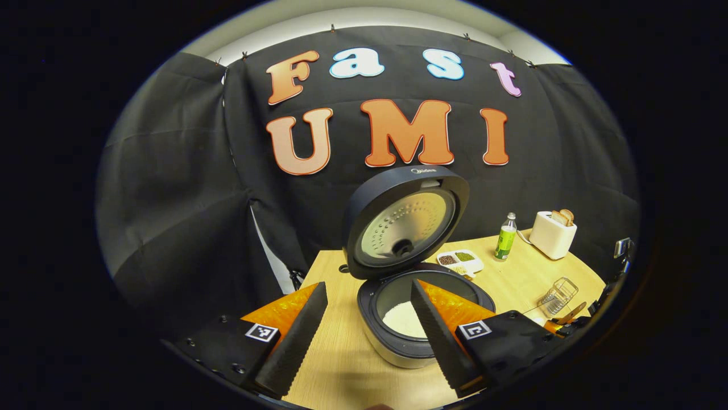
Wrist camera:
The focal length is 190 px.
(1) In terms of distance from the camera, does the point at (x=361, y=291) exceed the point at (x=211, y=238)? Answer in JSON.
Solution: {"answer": false}
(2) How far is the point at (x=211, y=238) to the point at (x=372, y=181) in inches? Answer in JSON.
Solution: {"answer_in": 27.7}
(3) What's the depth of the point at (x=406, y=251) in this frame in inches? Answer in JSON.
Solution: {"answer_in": 12.8}
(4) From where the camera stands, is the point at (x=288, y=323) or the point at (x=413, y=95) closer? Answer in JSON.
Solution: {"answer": "point at (x=288, y=323)"}
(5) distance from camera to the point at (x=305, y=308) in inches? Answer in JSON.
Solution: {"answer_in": 3.8}
